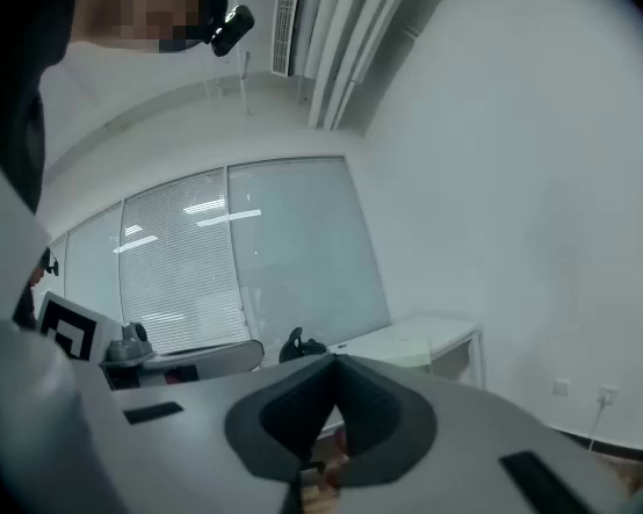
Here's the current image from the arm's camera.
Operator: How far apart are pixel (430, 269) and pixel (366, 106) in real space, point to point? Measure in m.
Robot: 1.742m
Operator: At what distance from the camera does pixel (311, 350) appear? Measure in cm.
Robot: 85.7cm
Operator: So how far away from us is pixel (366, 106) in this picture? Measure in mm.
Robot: 1480mm
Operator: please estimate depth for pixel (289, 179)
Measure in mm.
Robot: 1463mm
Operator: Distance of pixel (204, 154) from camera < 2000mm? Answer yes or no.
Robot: yes
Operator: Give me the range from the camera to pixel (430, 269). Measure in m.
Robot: 1.176m
